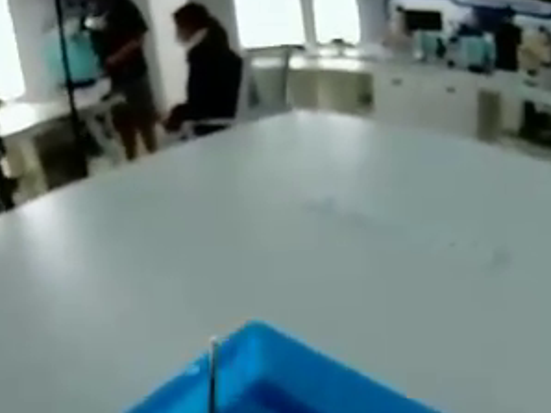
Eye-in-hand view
The range from the camera to pixel 422,241 is 1.6 feet.
Comparing how far pixel 132,63 and pixel 503,239 are from the camera, the farther is pixel 132,63.
The distance between the lens and pixel 379,86 is 8.4 feet.
Pixel 198,128 appears at a camera distance of 5.9 feet.
Seen from the camera, pixel 187,395 lies at a depth of 0.7 feet.
Pixel 372,15 appears at a camera distance of 18.9 feet.
